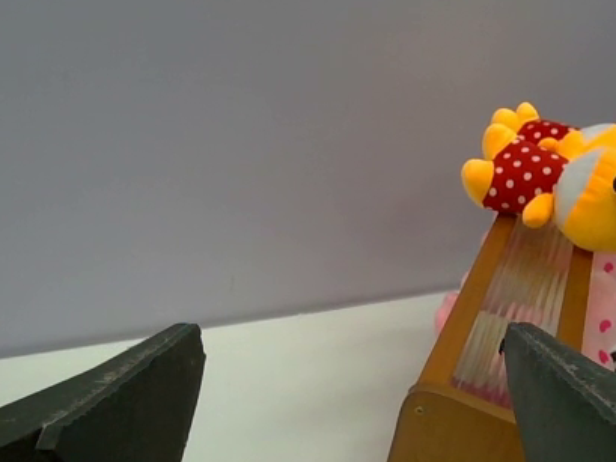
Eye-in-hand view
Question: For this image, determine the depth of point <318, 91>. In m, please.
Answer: 0.72

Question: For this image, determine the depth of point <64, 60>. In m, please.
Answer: 0.61

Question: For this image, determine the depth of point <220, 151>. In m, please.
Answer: 0.72

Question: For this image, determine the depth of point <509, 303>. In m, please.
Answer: 0.49

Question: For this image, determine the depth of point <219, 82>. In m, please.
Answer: 0.67

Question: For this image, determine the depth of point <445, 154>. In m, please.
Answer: 0.83

